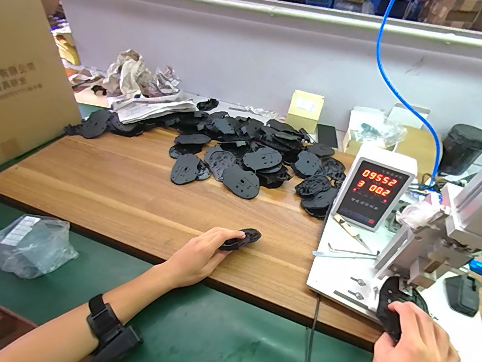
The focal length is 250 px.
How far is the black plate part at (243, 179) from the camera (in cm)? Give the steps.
Edges: (222, 173), (259, 190)
Physical size parallel to the image plane ≈ 11.0 cm
Size in pixels = sqrt((259 - 222)^2 + (190 - 173)^2) = 41 px
Depth = focal length * physical size / size in pixels = 250 * 11.0 / 41 = 67.1 cm
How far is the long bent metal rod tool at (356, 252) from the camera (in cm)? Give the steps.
Edges: (328, 246), (377, 255)
Physical size parallel to the image plane ≈ 10.8 cm
Size in pixels = sqrt((377 - 328)^2 + (255 - 246)^2) = 50 px
Depth = focal length * physical size / size in pixels = 250 * 10.8 / 50 = 54.0 cm
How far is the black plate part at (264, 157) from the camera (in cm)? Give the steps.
Edges: (242, 162), (281, 154)
Physical size parallel to the image plane ≈ 11.3 cm
Size in pixels = sqrt((281 - 242)^2 + (162 - 154)^2) = 40 px
Depth = focal length * physical size / size in pixels = 250 * 11.3 / 40 = 70.6 cm
